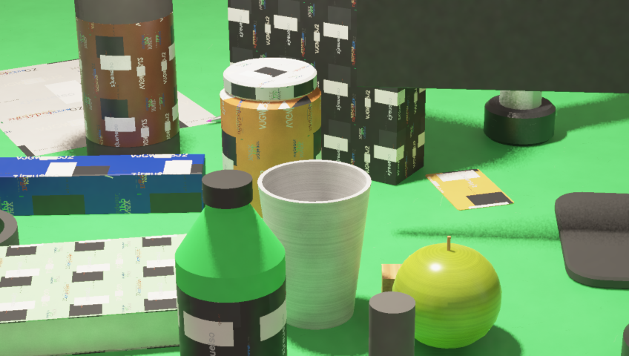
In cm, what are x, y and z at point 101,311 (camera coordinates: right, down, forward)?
(-14.7, 9.2, 84.9)

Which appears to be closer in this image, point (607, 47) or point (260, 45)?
point (607, 47)

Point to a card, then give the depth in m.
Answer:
(469, 189), 1.118 m

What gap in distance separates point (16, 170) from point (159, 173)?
12.6 centimetres

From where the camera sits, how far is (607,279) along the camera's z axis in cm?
93.4

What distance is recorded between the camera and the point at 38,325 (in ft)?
2.761

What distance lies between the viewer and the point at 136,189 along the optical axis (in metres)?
1.066

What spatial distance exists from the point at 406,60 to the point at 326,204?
0.186 metres

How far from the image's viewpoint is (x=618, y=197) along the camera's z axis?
1.075 m

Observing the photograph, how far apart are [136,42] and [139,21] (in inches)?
0.77

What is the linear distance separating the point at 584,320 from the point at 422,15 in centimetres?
26.3

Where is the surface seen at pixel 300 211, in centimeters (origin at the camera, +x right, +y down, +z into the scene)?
(-1.0, 2.3, 83.6)

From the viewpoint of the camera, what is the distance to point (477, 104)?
4.401 feet

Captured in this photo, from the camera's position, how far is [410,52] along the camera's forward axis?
96.5 cm

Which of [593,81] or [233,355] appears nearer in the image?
[233,355]

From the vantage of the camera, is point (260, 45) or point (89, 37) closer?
point (89, 37)

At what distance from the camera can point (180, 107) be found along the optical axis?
4.387 ft

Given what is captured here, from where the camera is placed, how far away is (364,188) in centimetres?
85.5

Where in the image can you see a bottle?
[231, 276]
